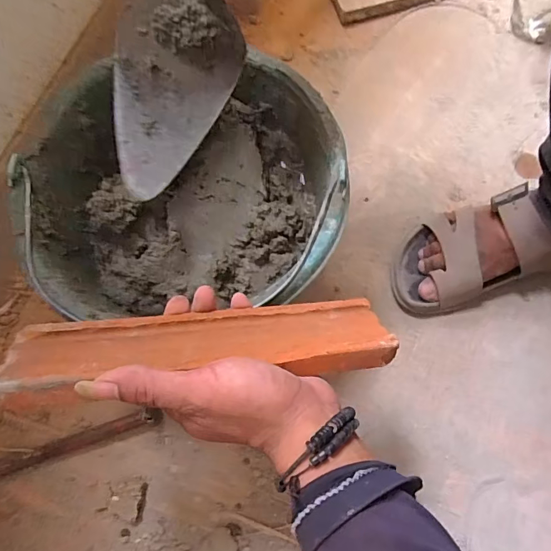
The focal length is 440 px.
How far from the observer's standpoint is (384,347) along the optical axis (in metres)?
0.272

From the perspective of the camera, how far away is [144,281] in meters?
0.397

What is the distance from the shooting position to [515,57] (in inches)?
24.75

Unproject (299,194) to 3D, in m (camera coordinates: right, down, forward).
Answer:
(0.025, -0.072, 0.432)

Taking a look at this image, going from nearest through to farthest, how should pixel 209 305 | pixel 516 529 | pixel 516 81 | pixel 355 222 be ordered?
pixel 209 305
pixel 516 529
pixel 355 222
pixel 516 81

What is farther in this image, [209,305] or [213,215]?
[213,215]

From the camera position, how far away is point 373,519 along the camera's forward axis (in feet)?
0.644

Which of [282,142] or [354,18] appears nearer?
[282,142]

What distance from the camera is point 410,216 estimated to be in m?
0.549

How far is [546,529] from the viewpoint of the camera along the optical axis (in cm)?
39.8

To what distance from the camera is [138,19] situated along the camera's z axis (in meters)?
0.358

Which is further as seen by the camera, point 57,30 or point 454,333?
point 57,30

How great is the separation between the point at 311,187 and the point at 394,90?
276 mm

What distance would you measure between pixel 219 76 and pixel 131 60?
63mm

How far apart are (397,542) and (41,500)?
41.8 cm

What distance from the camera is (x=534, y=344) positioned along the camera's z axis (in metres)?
0.473

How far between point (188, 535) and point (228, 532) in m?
0.041

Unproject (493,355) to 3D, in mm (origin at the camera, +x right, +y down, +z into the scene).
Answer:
(245, 90, 468)

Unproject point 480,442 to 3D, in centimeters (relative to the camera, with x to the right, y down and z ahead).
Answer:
(21.9, 17.8, 43.5)

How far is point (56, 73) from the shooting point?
1.838 feet

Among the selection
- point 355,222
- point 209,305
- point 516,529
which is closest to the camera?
point 209,305

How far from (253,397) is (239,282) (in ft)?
0.602

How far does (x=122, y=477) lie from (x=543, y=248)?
1.633 feet
